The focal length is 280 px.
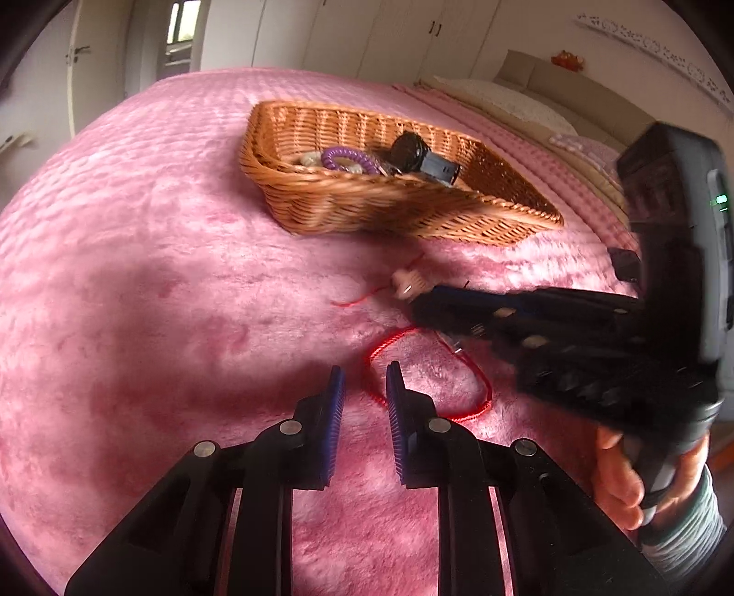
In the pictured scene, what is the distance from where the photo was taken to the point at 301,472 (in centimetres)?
6.7

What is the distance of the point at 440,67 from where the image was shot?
1633 millimetres

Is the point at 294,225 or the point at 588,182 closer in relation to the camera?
the point at 294,225

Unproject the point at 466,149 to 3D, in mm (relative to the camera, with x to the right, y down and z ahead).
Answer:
(133, -205, 322)

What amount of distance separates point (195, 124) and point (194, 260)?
0.31m

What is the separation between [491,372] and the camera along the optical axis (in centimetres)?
15.7

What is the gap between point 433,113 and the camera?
76.5cm

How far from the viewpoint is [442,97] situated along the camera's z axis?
1.07 m

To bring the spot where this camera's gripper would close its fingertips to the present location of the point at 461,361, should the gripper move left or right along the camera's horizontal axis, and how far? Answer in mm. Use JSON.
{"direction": "right", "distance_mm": 55}

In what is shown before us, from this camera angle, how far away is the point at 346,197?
15.0 centimetres

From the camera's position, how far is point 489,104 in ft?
3.02

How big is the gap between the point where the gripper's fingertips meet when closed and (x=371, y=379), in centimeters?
0.5

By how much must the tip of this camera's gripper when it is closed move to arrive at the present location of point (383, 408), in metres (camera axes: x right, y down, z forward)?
(0.008, 0.014, -0.005)

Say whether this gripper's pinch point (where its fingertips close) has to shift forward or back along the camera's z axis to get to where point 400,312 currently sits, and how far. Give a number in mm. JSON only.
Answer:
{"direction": "forward", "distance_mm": 37}

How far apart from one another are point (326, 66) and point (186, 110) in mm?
1729

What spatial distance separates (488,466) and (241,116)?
1.611 ft

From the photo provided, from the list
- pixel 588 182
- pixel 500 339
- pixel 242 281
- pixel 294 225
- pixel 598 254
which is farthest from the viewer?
pixel 588 182

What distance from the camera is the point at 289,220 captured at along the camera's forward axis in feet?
0.59

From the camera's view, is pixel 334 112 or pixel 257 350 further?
pixel 334 112

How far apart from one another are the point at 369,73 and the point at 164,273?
87.49 inches

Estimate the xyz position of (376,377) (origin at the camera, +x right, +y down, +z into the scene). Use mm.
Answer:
(5, 36, 135)

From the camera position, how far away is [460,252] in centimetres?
23.1

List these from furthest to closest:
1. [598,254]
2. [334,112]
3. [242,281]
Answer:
1. [598,254]
2. [334,112]
3. [242,281]

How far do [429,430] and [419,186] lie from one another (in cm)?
13.4

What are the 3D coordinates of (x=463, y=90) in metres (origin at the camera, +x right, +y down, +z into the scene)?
(0.467, -1.036, 1.029)

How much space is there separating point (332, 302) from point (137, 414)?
120mm

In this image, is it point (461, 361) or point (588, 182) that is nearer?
point (461, 361)
